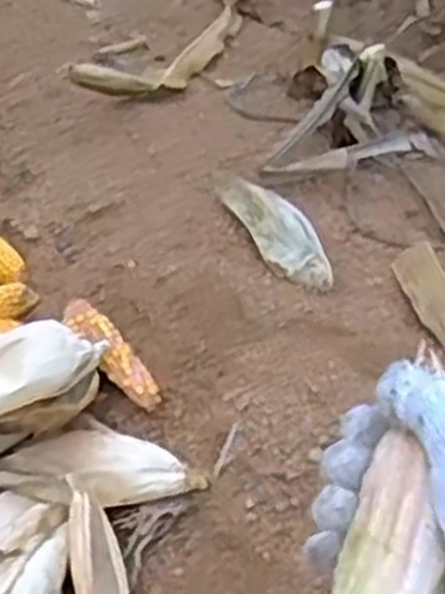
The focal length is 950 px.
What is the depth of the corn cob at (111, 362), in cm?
97.9
